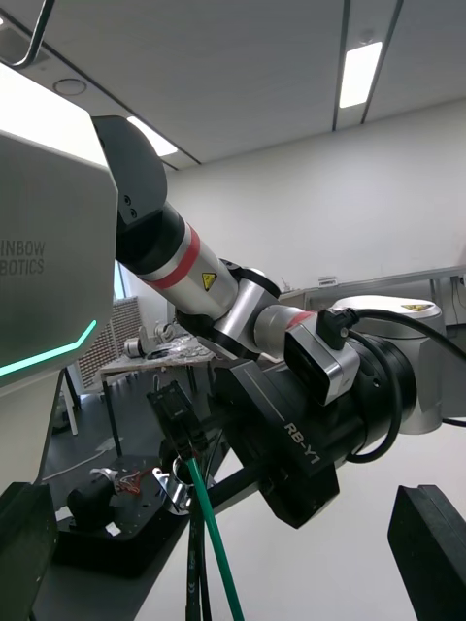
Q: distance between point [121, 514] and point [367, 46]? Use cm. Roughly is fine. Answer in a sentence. distance from point [121, 514] to point [367, 46] is roughly 368cm
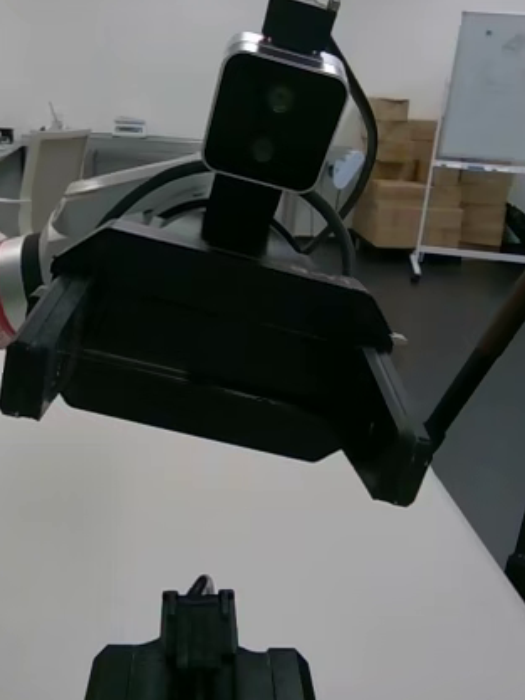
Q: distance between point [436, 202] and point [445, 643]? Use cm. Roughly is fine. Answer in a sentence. distance from point [436, 202] to point [445, 643] is roughly 475cm
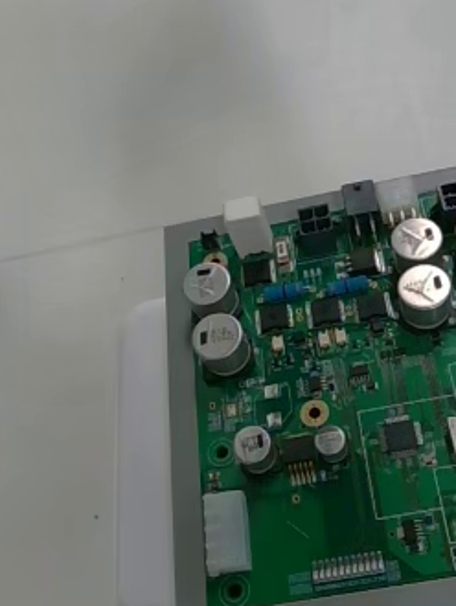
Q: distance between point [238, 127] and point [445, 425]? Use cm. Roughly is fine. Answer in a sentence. distance from point [238, 127] to point [445, 425] is roughly 34cm
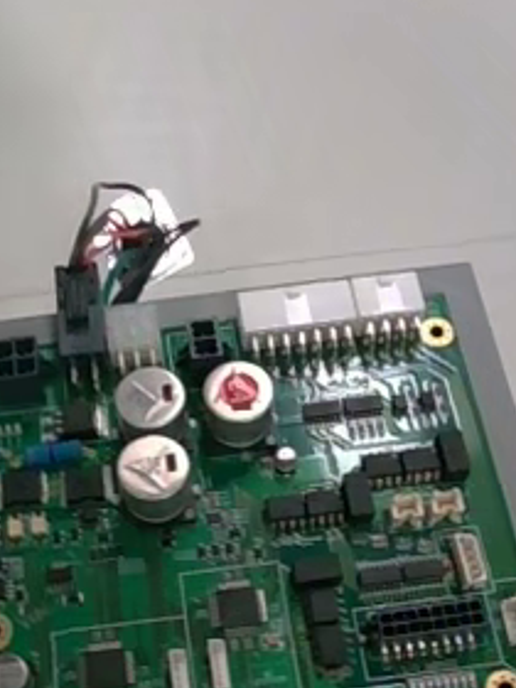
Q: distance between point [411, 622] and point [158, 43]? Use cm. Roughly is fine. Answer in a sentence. distance from point [411, 622] to point [158, 43] is roughly 42cm
